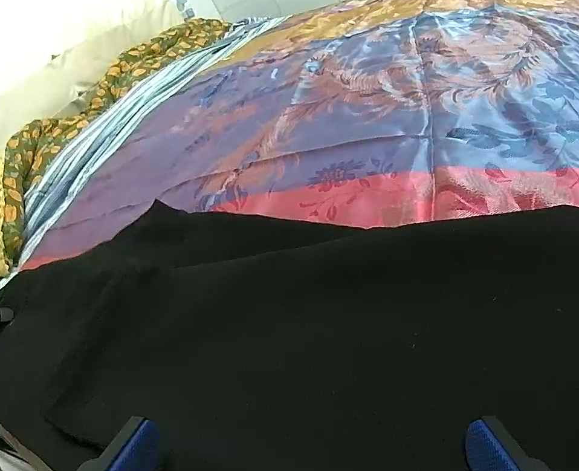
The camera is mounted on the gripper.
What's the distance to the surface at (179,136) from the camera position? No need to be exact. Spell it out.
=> fifty-eight centimetres
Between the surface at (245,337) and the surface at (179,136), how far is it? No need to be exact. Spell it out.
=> forty-eight centimetres
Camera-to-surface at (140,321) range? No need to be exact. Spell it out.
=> twenty-one centimetres
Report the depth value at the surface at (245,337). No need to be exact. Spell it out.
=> seventeen centimetres
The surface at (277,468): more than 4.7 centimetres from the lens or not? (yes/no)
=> yes
